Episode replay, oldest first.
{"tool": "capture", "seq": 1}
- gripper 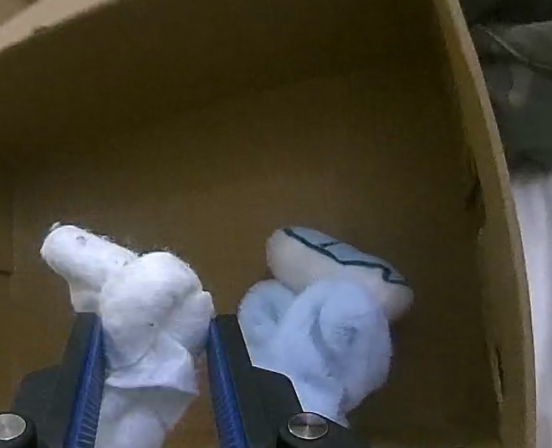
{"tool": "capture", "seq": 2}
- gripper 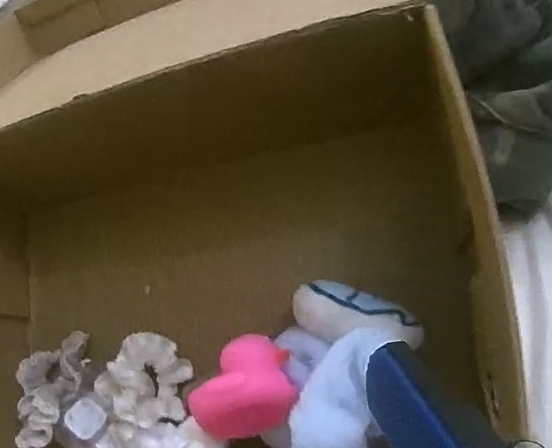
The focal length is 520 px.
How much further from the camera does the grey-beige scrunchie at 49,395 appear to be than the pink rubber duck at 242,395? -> about 5.8 cm
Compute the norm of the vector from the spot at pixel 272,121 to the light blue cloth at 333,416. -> about 14.9 cm
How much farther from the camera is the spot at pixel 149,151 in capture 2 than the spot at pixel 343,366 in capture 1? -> 10.9 cm
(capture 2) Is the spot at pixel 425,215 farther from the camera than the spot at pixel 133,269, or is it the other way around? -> the spot at pixel 133,269
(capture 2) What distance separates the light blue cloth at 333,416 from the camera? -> about 19.0 cm
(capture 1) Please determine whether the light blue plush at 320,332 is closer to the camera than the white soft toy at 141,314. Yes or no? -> no
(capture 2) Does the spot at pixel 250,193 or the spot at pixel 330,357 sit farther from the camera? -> the spot at pixel 250,193
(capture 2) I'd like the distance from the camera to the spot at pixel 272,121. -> about 26.4 cm
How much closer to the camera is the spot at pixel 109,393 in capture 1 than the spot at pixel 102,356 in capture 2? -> 18.9 cm
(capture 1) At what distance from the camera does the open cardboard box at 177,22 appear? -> about 19.9 cm
